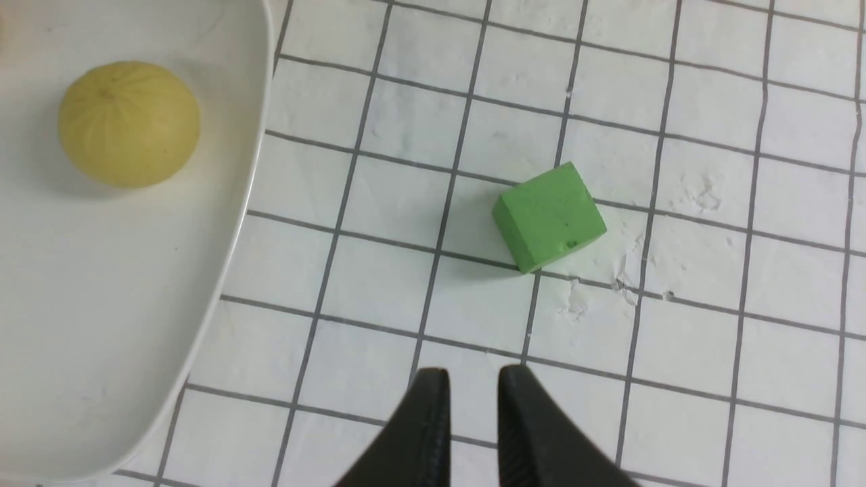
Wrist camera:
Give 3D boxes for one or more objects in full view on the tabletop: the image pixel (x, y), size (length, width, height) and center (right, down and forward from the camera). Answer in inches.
- green cube: [542, 220]; [1.5, 1.4, 1.4]; [1.9, -0.3, 10.7] in

